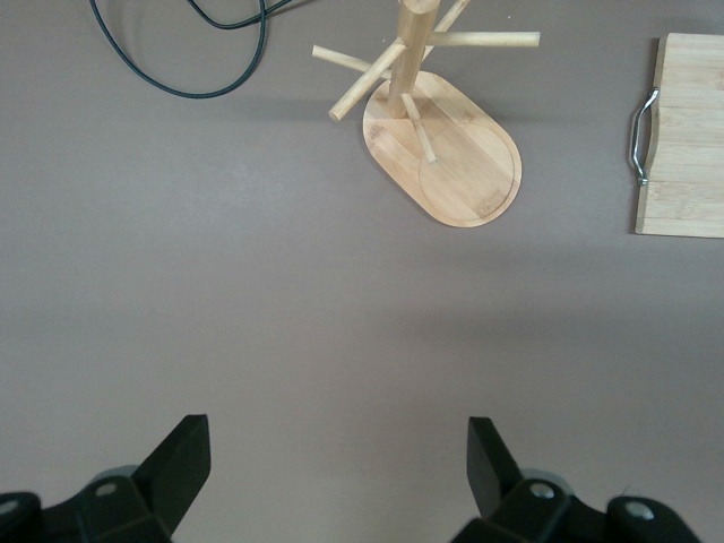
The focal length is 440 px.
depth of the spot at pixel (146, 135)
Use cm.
55.5 cm

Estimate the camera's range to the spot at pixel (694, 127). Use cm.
53.2 cm

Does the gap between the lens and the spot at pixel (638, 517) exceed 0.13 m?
No

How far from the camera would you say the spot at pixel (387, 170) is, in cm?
54.9 cm

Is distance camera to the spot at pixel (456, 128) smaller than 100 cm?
Yes

